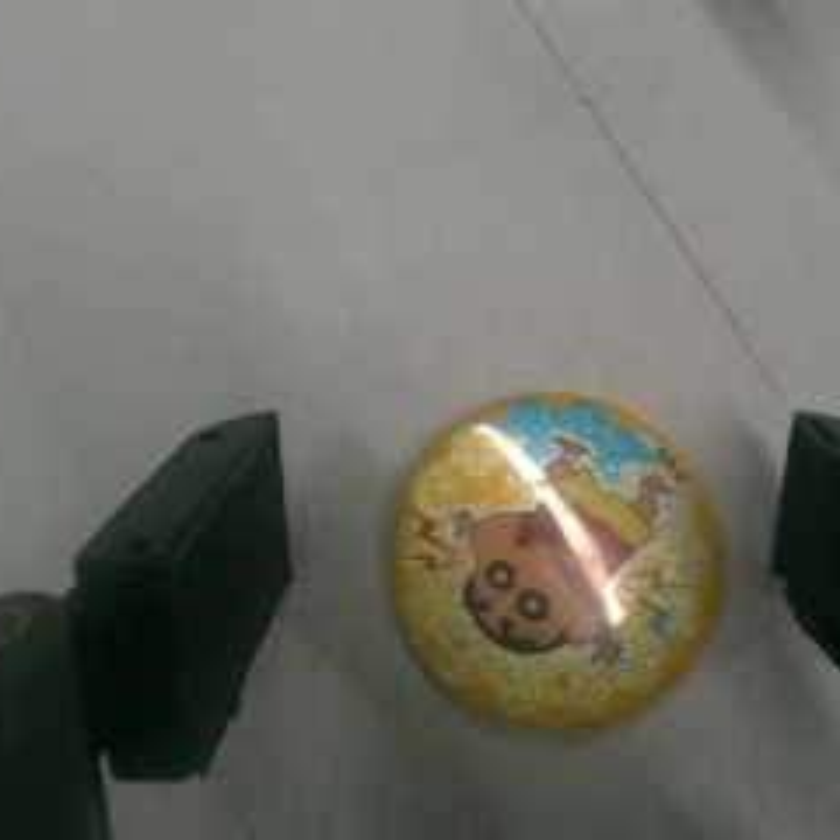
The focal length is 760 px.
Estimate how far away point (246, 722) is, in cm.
10.2
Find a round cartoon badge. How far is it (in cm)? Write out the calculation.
Pixel: (554, 533)
Edge pixels: (556, 397), (556, 726)
Span in pixels = 726 - 397 = 329 px
True span ≈ 4.3 cm
Distance = focal length * true span / span in pixels = 760 * 4.3 / 329 = 9.9 cm
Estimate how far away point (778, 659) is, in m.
0.104
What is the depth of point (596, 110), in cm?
11.9
